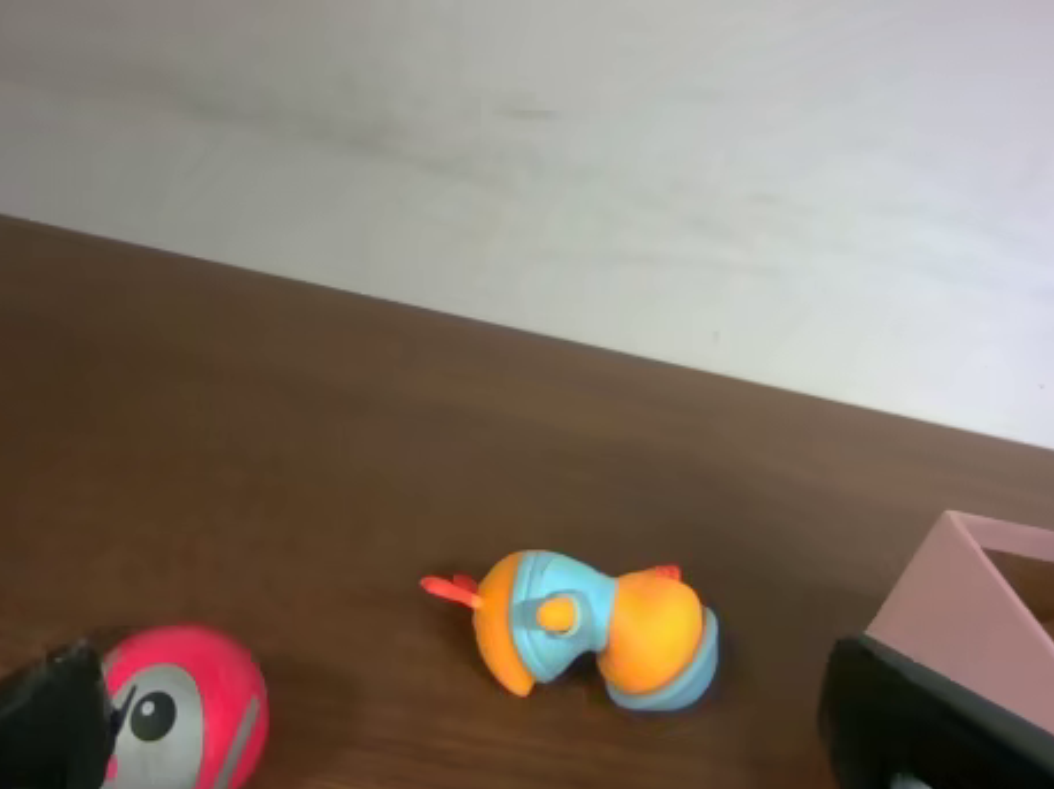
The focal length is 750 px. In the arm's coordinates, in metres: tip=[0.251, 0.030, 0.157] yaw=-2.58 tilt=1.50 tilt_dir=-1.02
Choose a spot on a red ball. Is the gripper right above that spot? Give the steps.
Red ball: at (185, 718)
Spot straight below the gripper: below the picture
Offset right in the picture ≈ -0.059 m
Offset up in the picture ≈ 0.073 m
Picture right, in the arm's axes = (cos(yaw), sin(yaw)) = (cos(-2.58), sin(-2.58)) = (-0.846, -0.533)
Picture up, in the arm's axes = (-sin(yaw), cos(yaw)) = (0.533, -0.846)
Move = offset right * picture right + offset up * picture up = -0.059 * (-0.846, -0.533) + 0.073 * (0.533, -0.846) = (0.089, -0.030) m
New position = tip + move = (0.251, 0.030) + (0.089, -0.030) = (0.340, 0.000) m
Distance to move = sqrt(0.089^2 + (-0.030)^2) = 0.094 m
Lined up (within 0.02 m)? 0.094 >= 0.02, so no
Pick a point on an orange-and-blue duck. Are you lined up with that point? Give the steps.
Orange-and-blue duck: at (576, 626)
Spot straight below the gripper: below the picture
Offset right in the picture ≈ 0.064 m
Offset up in the picture ≈ 0.139 m
Picture right, in the arm's axes = (cos(yaw), sin(yaw)) = (cos(-2.58), sin(-2.58)) = (-0.846, -0.533)
Picture up, in the arm's axes = (-sin(yaw), cos(yaw)) = (0.533, -0.846)
Move = offset right * picture right + offset up * picture up = 0.064 * (-0.846, -0.533) + 0.139 * (0.533, -0.846) = (0.020, -0.152) m
New position = tip + move = (0.251, 0.030) + (0.020, -0.152) = (0.271, -0.122) m
Distance to move = sqrt(0.020^2 + (-0.152)^2) = 0.153 m
Lined up (within 0.02 m)? 0.153 >= 0.02, so no
